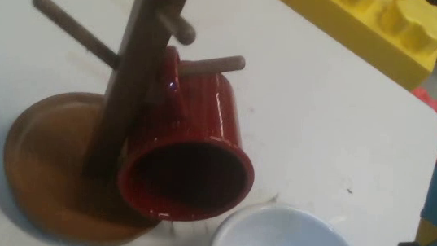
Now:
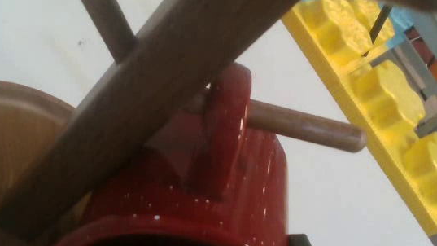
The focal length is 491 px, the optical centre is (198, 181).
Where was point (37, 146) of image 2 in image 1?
[89, 126]
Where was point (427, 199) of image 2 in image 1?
[412, 50]
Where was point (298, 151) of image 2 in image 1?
[266, 60]
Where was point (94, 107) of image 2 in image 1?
[110, 95]
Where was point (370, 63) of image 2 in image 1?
out of view
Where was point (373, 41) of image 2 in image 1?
out of view
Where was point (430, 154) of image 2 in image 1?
[401, 10]
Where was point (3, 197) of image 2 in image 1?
[83, 160]
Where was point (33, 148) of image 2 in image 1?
[87, 128]
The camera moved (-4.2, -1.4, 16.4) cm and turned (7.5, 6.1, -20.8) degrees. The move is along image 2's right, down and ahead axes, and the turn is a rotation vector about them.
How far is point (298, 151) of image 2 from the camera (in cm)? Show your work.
Match in image 1: (266, 60)
Lens distortion: small
Corrected for the turn = (266, 60) rotated by (-7.5, -6.1, 20.8) degrees = (239, 148)
Disparity in x = 239 - 298 = -59 px
Pixels from centre = 239 - 198 = 41 px
Depth = (focal length × move right - pixels from centre × move ahead) / disparity = (491 × (-4.2) - 41 × 16.4) / (-59) = (-2062.2 - 672.4) / (-59) = -2734.6 / (-59) = 46.3 cm
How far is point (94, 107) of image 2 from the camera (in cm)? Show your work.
Match in image 1: (110, 95)
Lens distortion: small
Corrected for the turn = (110, 95) rotated by (-7.5, -6.1, 20.8) degrees = (83, 123)
Disparity in y = 123 - 107 = 16 px
Pixels from centre = 123 - 181 = -58 px
Depth = (focal length × move down - pixels from centre × move ahead) / disparity = (491 × (-1.4) - (-58) × 16.4) / 16 = (-687.4 - (-951.2)) / 16 = 263.8 / 16 = 16.5 cm
